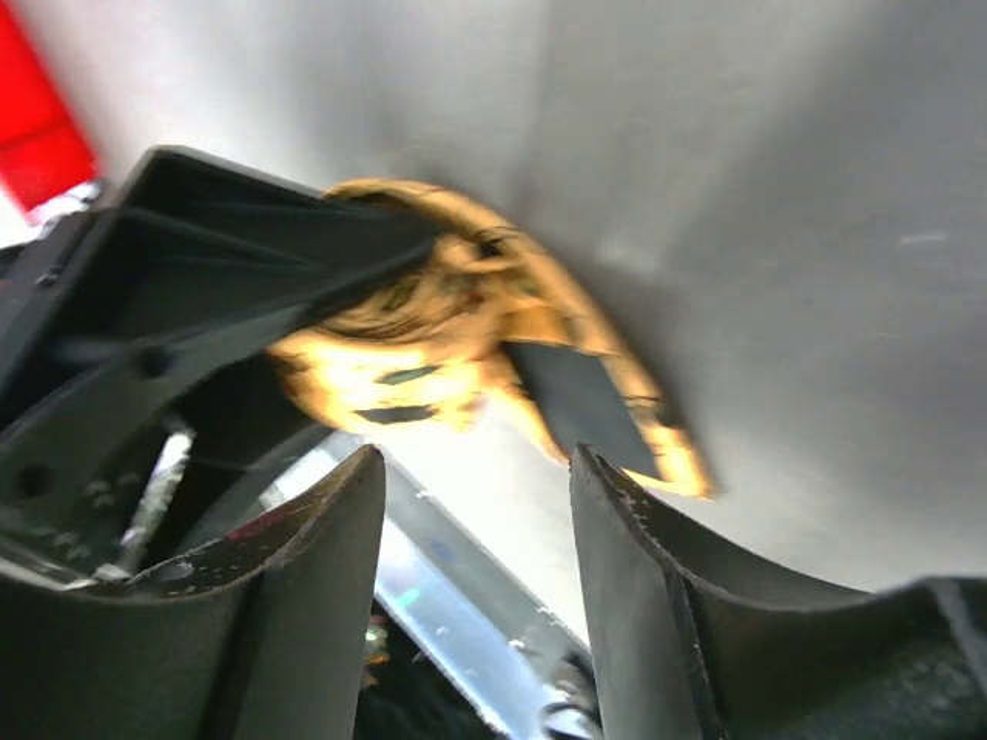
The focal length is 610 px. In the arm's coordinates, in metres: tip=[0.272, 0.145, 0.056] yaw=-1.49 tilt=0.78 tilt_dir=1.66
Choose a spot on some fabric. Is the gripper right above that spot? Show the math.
Fabric: pixel (434, 346)
Going straight down, the gripper lands at: (578, 371)
Error right in the image ≈ -0.028 m
Error up in the image ≈ 0.008 m
Image right, in the arm's axes = (cos(yaw), sin(yaw)) = (cos(-1.49), sin(-1.49)) = (0.081, -0.997)
Image up, in the arm's axes = (-sin(yaw), cos(yaw)) = (0.997, 0.081)
Move = error right × image right + error up × image up = -0.028 × (0.081, -0.997) + 0.008 × (0.997, 0.081) = (0.006, 0.029) m
New position = tip + move = (0.272, 0.145) + (0.006, 0.029) = (0.278, 0.174) m
Length of the move = √(0.006² + 0.029²) = 0.030 m
Lined up (within 0.02 m)? 0.030 ≥ 0.02, so no
